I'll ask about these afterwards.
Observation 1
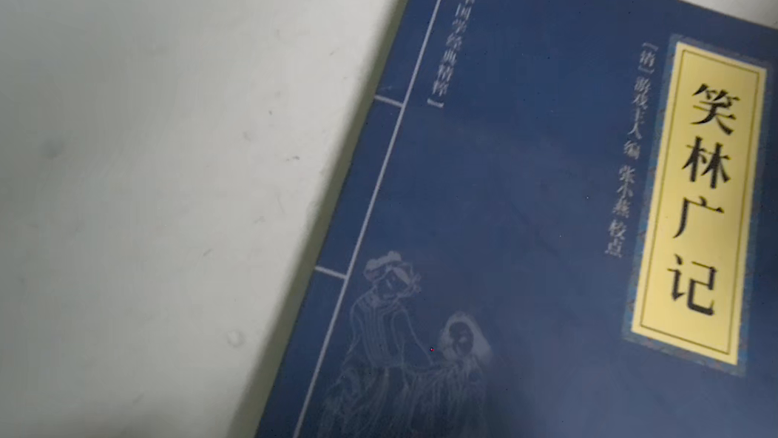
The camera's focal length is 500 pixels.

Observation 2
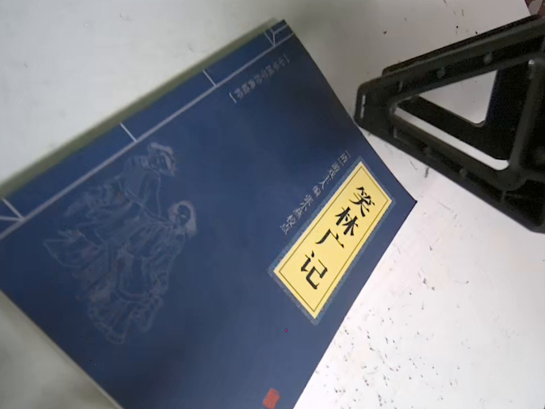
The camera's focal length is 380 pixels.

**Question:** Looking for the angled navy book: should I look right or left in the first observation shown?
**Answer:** Right

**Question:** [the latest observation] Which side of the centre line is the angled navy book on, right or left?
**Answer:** Left

